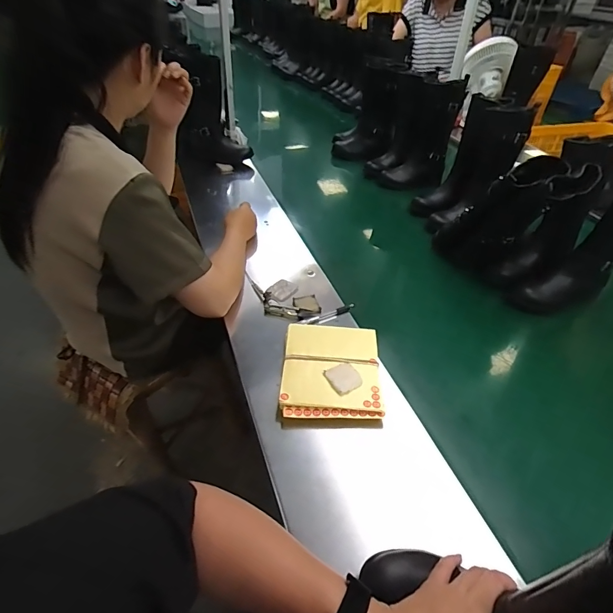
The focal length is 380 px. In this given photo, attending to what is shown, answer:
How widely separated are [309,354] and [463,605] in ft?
1.264

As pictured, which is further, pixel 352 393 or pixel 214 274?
pixel 214 274

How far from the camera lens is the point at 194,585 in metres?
0.337

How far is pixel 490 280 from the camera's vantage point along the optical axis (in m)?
0.897

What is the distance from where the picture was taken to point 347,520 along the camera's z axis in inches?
19.65

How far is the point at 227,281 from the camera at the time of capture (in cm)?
76.3

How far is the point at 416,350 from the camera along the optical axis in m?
0.742

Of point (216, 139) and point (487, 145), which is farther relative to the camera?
point (216, 139)

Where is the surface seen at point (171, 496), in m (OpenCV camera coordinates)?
(-0.123, 0.174, 0.353)

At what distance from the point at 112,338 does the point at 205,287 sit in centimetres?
24.3

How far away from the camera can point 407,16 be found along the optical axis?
191.9 cm

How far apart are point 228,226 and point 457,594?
0.766m

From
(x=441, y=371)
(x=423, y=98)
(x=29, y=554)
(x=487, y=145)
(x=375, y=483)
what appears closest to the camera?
(x=29, y=554)

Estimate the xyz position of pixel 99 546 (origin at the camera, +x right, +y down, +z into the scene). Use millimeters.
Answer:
(-159, 184, 295)

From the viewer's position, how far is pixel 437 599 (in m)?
0.341

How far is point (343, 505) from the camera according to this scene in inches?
20.15

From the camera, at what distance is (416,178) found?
1.246 metres

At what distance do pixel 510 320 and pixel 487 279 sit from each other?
0.352ft

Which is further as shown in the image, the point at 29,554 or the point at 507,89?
the point at 507,89

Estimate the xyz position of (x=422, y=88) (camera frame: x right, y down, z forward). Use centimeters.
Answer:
(33.6, -63.3, 111.8)

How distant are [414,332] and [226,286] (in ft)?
1.277

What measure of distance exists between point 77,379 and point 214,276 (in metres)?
0.583

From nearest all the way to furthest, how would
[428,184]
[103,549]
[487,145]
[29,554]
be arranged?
1. [29,554]
2. [103,549]
3. [487,145]
4. [428,184]
